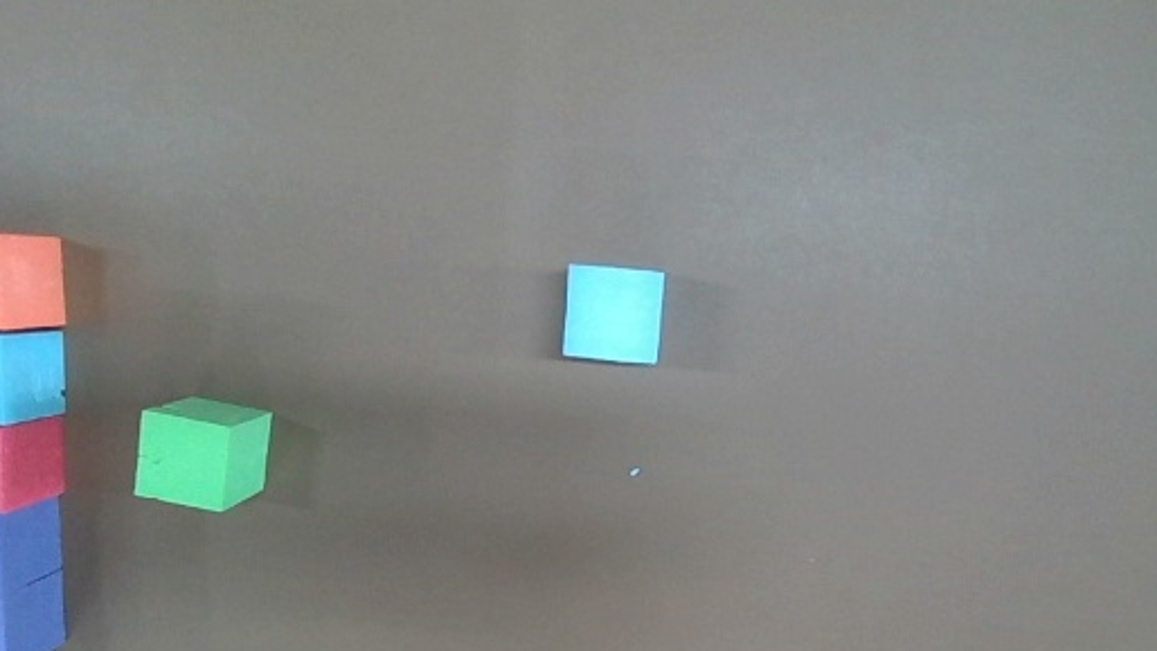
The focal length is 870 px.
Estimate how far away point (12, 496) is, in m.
0.597
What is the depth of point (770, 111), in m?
0.584
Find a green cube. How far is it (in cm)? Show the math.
Pixel: (199, 449)
Endpoints: (194, 505), (211, 401)
Apparent span = √((211 − 194)² + (505 − 401)²) = 105 px
Physical span ≈ 7.5 cm
Depth = focal length × physical span ÷ apparent span = 870 × 7.5 ÷ 105 = 62.1 cm
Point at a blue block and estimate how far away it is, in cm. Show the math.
Pixel: (615, 302)
Endpoints: (567, 310), (661, 318)
Apparent span = √((661 − 567)² + (318 − 310)²) = 94 px
Physical span ≈ 6.0 cm
Depth = focal length × physical span ÷ apparent span = 870 × 6.0 ÷ 94 = 55.5 cm
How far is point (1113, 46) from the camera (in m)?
0.572
